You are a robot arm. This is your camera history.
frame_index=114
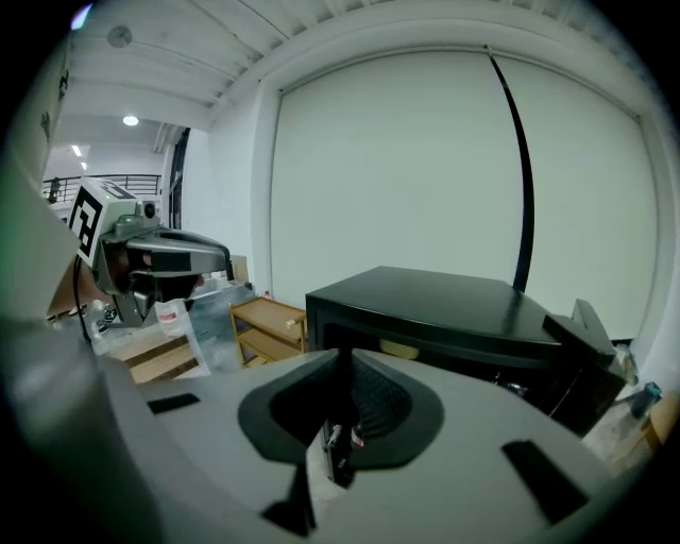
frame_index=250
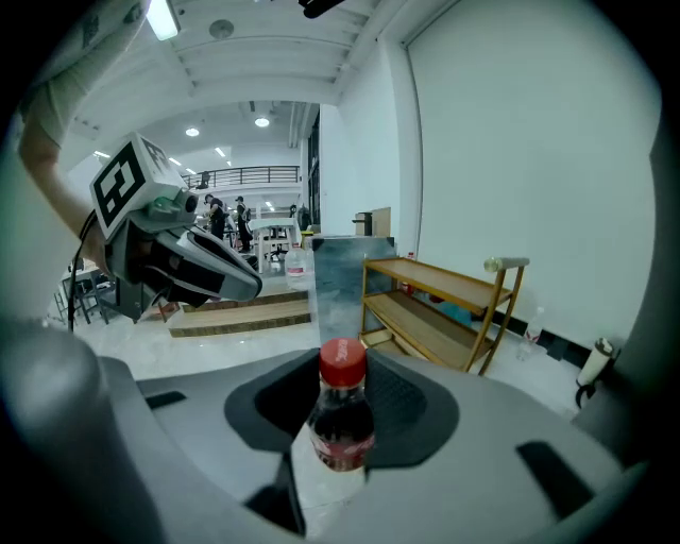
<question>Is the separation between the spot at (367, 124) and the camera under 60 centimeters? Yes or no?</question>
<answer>no</answer>
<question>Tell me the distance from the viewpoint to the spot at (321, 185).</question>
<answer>about 296.0 centimeters</answer>
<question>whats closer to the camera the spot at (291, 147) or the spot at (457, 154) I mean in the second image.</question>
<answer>the spot at (457, 154)</answer>
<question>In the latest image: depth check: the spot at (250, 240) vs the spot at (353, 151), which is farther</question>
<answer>the spot at (250, 240)</answer>
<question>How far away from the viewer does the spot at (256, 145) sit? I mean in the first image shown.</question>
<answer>about 102.6 centimeters</answer>
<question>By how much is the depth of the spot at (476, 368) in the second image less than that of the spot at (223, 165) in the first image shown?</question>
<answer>71.7 centimeters</answer>
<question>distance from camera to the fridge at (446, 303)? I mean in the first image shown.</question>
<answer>about 21.6 centimeters</answer>
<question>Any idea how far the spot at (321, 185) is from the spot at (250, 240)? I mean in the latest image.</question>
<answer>about 383.7 centimeters</answer>
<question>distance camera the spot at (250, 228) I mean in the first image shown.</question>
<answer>about 114.9 centimeters</answer>
